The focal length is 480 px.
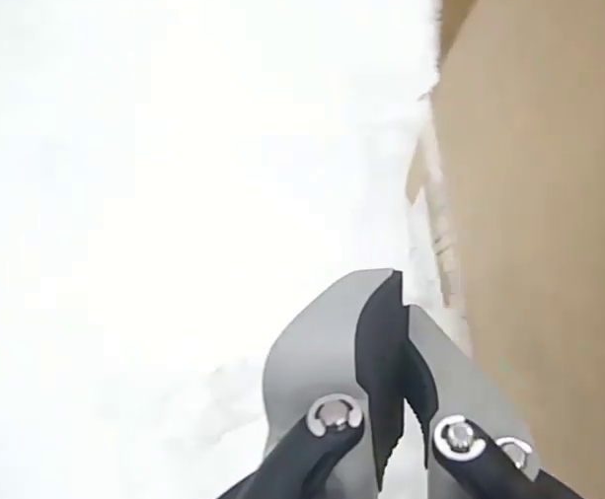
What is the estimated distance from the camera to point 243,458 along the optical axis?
34.4 centimetres

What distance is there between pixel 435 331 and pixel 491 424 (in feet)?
0.109

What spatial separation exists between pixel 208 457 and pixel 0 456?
151mm

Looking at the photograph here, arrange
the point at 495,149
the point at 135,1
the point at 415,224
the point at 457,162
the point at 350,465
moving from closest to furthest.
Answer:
the point at 350,465
the point at 495,149
the point at 457,162
the point at 415,224
the point at 135,1

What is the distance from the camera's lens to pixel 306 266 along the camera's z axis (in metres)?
0.354

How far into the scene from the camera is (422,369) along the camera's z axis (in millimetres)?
106

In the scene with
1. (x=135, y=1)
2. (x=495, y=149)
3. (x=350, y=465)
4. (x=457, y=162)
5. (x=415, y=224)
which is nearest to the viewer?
(x=350, y=465)

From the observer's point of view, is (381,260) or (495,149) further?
(381,260)

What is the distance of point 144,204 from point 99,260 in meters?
0.052

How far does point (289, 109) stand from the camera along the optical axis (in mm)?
367

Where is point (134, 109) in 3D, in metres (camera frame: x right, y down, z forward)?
(-0.118, -0.098, 0.379)

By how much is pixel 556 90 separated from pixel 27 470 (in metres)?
0.415

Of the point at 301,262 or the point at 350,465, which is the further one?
the point at 301,262

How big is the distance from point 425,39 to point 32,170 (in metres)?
0.301

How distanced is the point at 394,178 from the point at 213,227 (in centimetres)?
13.6

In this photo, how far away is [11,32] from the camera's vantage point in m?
0.395

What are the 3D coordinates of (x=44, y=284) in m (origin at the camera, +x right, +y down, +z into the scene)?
(-0.182, 0.026, 0.373)

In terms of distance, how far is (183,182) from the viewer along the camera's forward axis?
0.370 meters

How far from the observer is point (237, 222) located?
1.190ft

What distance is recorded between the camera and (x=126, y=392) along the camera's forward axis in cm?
35.9

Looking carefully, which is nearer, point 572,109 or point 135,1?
point 572,109

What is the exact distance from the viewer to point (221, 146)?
369 mm

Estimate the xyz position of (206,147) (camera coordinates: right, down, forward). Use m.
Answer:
(-0.067, -0.072, 0.371)
